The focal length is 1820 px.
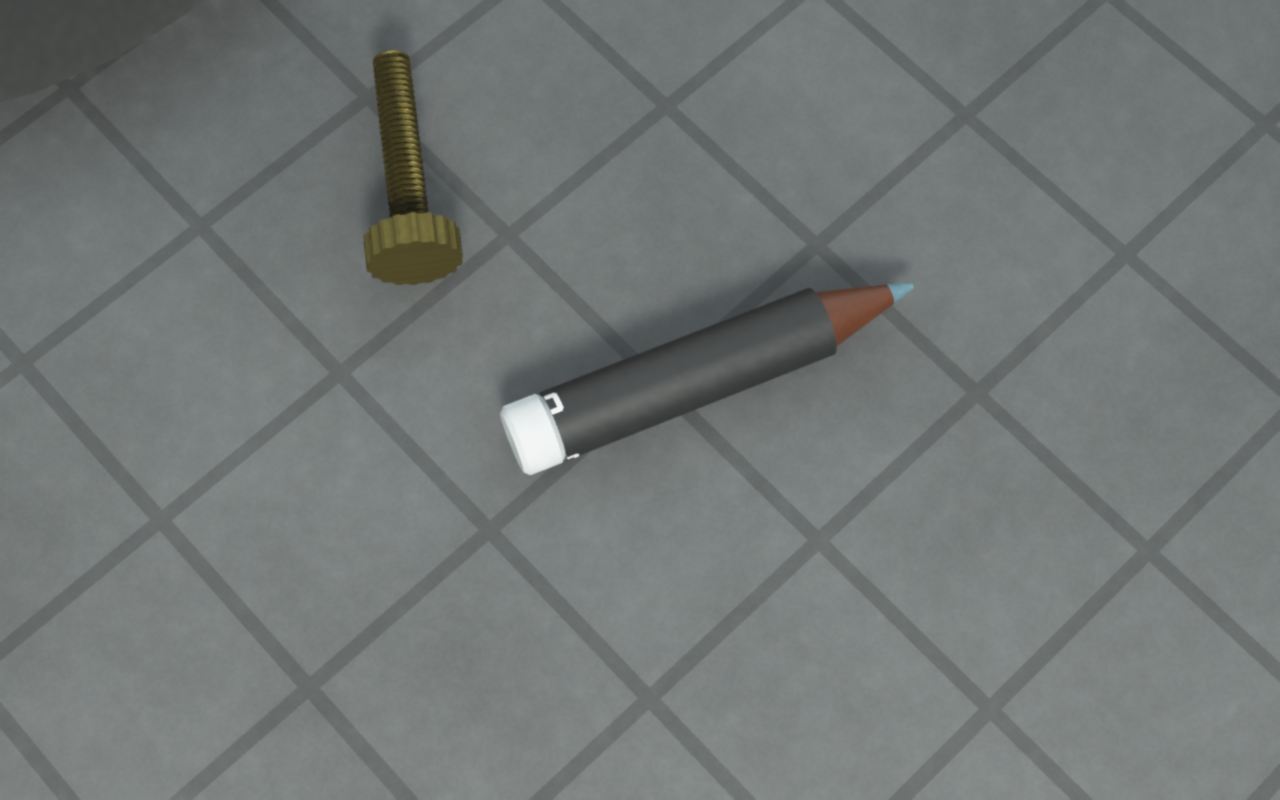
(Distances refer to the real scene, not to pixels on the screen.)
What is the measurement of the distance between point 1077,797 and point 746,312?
0.360ft

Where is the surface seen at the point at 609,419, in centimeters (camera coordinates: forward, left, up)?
(34.5, 0.6, -0.4)

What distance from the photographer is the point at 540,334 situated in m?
0.365

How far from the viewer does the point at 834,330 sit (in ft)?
1.159

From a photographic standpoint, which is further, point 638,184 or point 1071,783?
point 638,184

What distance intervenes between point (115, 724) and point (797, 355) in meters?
0.145

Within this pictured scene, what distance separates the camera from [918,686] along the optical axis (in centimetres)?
33.9

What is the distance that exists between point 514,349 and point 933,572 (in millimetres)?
93

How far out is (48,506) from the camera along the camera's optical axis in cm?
35.1

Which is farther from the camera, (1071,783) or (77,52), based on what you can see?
(77,52)

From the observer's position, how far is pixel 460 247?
36.0cm

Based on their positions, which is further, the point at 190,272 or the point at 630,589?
the point at 190,272

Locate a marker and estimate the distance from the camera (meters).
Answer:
(688, 373), 0.347 meters

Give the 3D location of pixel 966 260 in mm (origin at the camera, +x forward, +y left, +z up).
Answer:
(372, -67, 28)

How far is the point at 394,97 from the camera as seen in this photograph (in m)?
0.370

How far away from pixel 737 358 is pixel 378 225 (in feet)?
0.245

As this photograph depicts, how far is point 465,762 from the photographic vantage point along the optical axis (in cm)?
33.3

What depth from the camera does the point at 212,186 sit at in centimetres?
37.7
